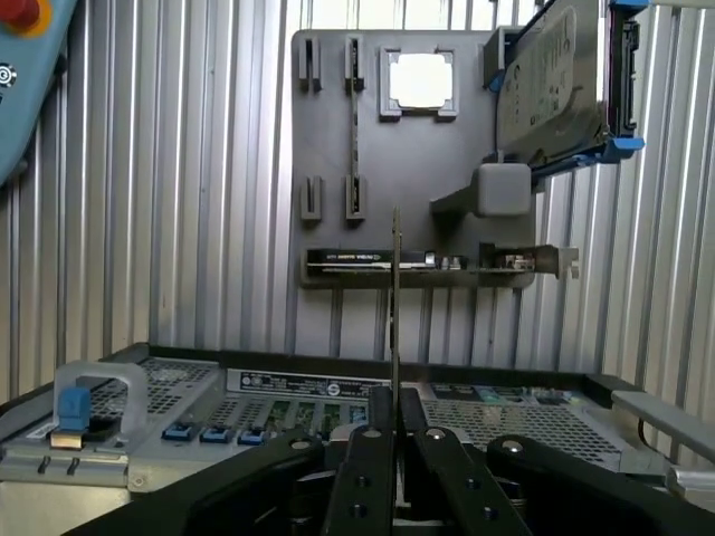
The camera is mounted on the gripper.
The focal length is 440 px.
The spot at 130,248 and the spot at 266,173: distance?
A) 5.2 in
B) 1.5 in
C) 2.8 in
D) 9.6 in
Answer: A) 5.2 in
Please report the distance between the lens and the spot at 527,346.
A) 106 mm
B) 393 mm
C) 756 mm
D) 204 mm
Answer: B) 393 mm
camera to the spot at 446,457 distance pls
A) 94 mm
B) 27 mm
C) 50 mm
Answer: A) 94 mm
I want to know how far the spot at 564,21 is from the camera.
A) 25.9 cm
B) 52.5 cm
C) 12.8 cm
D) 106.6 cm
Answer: A) 25.9 cm
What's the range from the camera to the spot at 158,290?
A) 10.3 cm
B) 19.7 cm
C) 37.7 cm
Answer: C) 37.7 cm
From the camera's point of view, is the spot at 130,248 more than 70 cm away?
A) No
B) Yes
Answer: A) No
